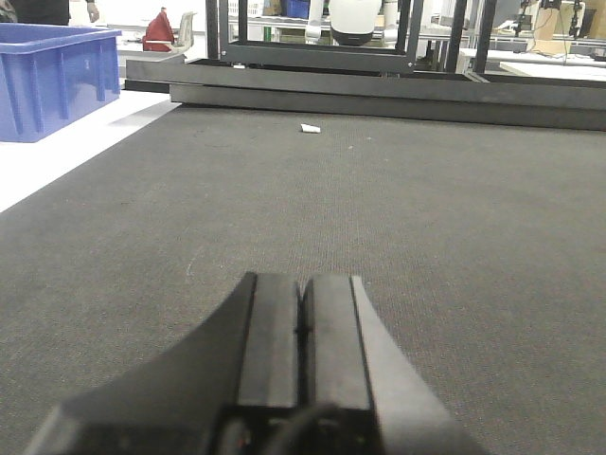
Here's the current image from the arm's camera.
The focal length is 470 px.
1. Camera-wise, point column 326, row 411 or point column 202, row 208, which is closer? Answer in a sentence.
Of point column 326, row 411 and point column 202, row 208, the one in front from the camera's view is point column 326, row 411.
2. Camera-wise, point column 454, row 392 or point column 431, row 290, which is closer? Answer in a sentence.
Of point column 454, row 392 and point column 431, row 290, the one in front from the camera's view is point column 454, row 392.
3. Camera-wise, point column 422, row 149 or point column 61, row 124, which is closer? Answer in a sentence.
Of point column 422, row 149 and point column 61, row 124, the one in front from the camera's view is point column 422, row 149.
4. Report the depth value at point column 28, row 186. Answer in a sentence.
The camera sees point column 28, row 186 at a depth of 63.0 centimetres.
